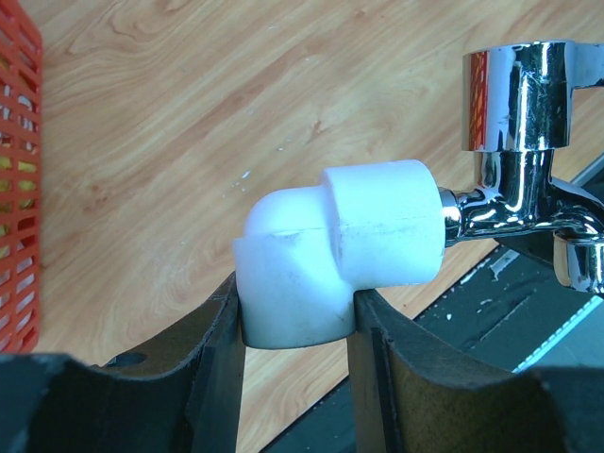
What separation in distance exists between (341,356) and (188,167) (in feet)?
0.74

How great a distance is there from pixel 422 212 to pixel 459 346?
35.5 cm

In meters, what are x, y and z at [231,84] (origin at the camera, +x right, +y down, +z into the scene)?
(-0.060, -0.122, 0.351)

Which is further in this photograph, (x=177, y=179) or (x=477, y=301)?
(x=477, y=301)

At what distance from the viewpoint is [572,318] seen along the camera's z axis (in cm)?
43.4

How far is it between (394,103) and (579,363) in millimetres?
353

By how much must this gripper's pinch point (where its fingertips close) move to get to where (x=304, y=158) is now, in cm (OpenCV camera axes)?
(0.3, -8.0, 22.0)

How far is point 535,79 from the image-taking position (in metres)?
0.11

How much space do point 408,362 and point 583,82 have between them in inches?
4.12

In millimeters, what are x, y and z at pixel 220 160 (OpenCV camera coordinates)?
(-71, -57, 356)

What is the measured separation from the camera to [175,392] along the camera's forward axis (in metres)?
0.06

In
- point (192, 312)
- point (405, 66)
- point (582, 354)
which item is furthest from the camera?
point (582, 354)

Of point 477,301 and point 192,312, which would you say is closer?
point 192,312

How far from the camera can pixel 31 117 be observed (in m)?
0.29

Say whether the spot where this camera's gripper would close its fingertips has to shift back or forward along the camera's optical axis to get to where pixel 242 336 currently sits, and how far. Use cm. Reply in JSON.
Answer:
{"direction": "back", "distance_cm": 3.2}

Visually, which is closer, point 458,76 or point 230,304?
point 230,304

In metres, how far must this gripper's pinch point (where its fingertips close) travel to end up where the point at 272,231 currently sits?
0.05

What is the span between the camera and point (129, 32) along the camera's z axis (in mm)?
333

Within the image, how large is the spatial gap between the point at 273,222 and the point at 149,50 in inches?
11.58

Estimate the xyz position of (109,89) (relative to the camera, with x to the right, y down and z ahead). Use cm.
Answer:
(-15.8, -11.3, 33.4)

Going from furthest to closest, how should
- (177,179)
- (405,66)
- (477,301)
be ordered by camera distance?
1. (477,301)
2. (405,66)
3. (177,179)

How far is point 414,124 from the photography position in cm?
38.6

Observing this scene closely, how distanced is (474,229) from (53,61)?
34.9 cm

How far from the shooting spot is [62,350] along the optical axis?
0.34 m

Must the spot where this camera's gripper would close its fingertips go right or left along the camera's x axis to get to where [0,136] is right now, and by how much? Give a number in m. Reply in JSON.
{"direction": "left", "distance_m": 0.183}

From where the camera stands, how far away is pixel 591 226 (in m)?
0.13

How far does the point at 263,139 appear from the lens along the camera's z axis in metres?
0.36
